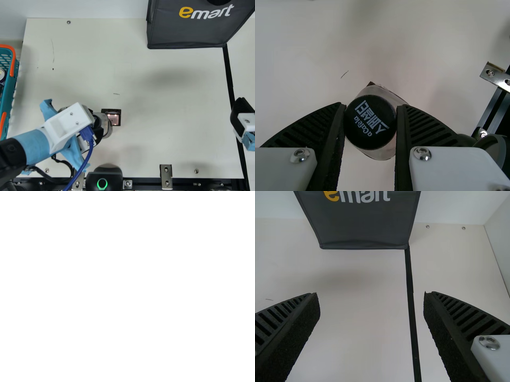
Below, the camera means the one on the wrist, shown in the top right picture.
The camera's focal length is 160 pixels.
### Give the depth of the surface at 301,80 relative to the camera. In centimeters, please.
Roughly 34.4 cm from the viewpoint.

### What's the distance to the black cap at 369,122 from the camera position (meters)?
About 0.111 m.

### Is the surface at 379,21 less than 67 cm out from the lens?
yes

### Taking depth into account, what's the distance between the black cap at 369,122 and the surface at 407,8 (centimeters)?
Estimated: 34.7 cm.

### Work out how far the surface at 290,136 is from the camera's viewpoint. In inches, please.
The camera is 3.3 in from the surface at 290,136.

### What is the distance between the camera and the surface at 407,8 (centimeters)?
36.7 cm, roughly.

